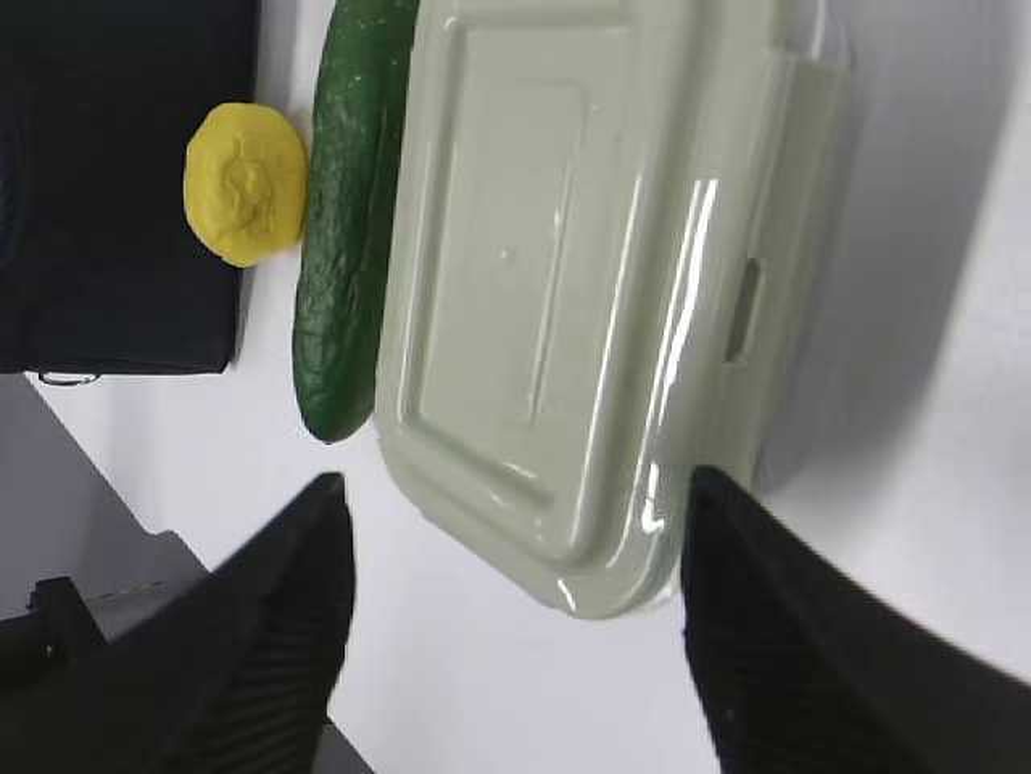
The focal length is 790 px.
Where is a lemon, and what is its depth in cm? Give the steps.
Position in the image: (245, 186)
Edge pixels: (239, 265), (250, 105)
Size in the image = √((250 − 239)² + (265 − 105)²) = 160 px
Real size ≈ 6.7 cm
Depth = focal length × real size ÷ size in the image = 790 × 6.7 ÷ 160 = 33.1 cm
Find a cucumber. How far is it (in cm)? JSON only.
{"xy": [366, 55], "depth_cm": 24.8}
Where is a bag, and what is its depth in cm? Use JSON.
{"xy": [113, 289], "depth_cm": 36.6}
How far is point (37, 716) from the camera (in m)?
0.062
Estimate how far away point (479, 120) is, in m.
0.176
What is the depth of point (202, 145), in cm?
33.1
